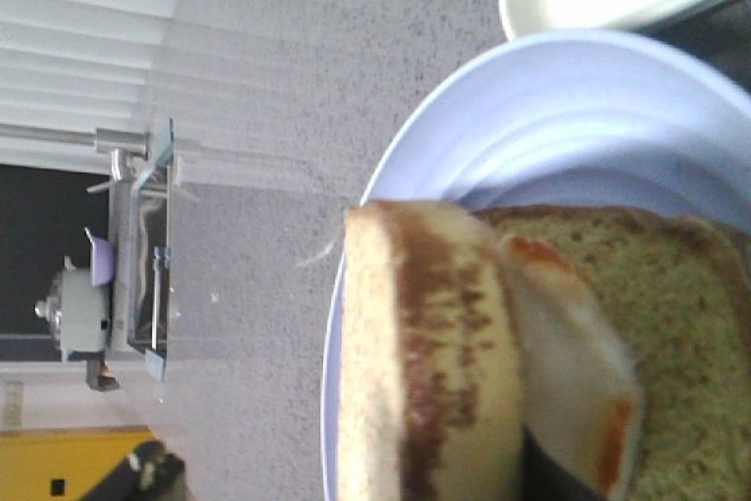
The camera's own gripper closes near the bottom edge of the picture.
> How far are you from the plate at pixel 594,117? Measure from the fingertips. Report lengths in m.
0.12 m
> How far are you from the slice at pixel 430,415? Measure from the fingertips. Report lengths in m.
0.03 m
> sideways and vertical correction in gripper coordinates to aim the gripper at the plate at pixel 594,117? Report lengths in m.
right 0.07 m; up 0.06 m
